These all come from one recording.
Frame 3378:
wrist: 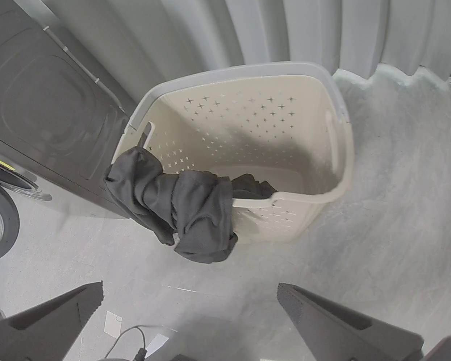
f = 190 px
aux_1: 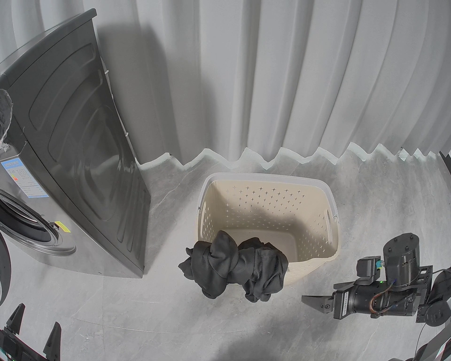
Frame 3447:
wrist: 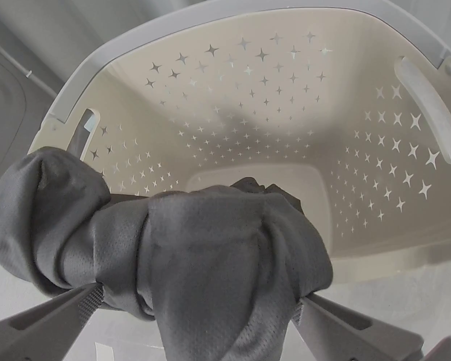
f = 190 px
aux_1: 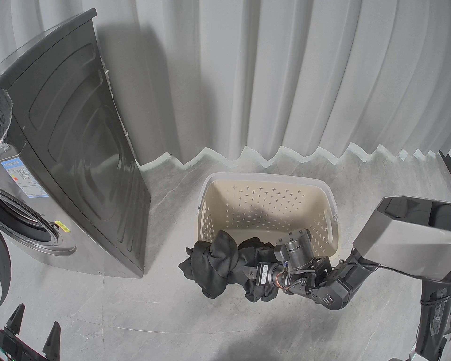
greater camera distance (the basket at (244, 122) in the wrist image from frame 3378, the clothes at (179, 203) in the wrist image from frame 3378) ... The basket
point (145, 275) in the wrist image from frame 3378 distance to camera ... 22.0 inches
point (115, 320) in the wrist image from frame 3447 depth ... 13.8 inches
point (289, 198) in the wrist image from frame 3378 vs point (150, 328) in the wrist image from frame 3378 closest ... Point (289, 198) in the wrist image from frame 3378
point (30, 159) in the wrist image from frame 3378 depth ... 12.1 inches
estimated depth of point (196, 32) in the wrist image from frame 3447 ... 7.5 inches
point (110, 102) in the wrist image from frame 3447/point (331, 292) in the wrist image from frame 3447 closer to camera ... Point (110, 102) in the wrist image from frame 3447
